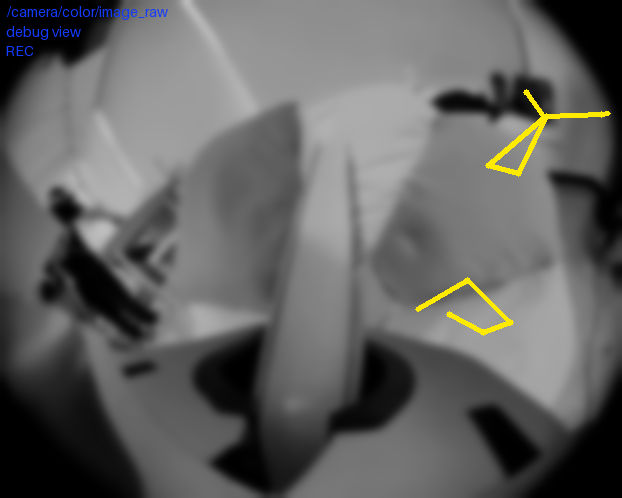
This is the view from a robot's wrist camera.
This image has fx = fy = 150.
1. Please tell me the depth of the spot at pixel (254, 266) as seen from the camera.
22.3 centimeters.
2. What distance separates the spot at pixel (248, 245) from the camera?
22.9 centimeters.
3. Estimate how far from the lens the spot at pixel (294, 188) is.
27.7 centimeters.
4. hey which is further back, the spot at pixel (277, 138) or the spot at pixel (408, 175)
The spot at pixel (277, 138).
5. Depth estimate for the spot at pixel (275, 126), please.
27.8 centimeters.
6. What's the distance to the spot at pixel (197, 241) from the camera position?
24.7 centimeters.
